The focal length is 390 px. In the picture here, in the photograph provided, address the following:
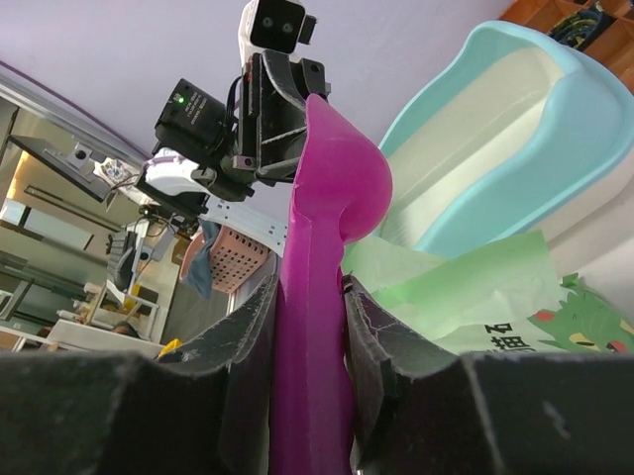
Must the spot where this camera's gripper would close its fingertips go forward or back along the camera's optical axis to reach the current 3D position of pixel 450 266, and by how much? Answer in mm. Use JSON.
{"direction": "forward", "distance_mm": 153}

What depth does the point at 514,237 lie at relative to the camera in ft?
0.926

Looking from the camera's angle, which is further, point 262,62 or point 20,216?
point 20,216

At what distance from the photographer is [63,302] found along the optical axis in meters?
4.730

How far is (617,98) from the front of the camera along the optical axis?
424 mm

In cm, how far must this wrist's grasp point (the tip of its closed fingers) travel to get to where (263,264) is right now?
106.5

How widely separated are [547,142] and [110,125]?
35.69 inches

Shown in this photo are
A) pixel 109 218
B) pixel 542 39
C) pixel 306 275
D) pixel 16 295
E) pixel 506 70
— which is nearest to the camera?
pixel 306 275

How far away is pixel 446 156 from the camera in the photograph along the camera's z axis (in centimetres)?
73.6

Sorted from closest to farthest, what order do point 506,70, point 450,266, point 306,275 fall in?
1. point 306,275
2. point 450,266
3. point 506,70

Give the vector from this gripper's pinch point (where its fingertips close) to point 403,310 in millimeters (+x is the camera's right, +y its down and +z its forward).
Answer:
(74, 42, 171)

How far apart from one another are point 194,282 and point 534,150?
973 mm

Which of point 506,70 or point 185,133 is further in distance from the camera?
point 506,70

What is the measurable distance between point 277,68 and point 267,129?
0.156 ft

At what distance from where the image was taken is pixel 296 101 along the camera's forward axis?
27.8 centimetres

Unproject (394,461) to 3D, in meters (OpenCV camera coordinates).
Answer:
(0.014, 0.039, 0.068)

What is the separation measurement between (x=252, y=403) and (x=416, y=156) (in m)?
0.718

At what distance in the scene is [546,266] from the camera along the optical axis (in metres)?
0.294

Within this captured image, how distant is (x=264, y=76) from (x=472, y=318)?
25.6 centimetres

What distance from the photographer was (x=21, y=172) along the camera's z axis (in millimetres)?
4740

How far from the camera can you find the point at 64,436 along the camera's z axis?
0.030 meters

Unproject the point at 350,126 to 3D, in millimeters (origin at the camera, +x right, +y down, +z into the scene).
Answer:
(16, -55, 187)

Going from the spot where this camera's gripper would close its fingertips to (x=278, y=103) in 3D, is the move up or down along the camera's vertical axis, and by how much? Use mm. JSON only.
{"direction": "up", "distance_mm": 122}

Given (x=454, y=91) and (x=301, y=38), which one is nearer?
(x=301, y=38)

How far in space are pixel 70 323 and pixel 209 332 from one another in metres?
3.833

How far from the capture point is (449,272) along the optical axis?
0.305 m

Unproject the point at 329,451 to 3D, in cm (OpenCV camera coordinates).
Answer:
(0.3, 5.3, 9.6)
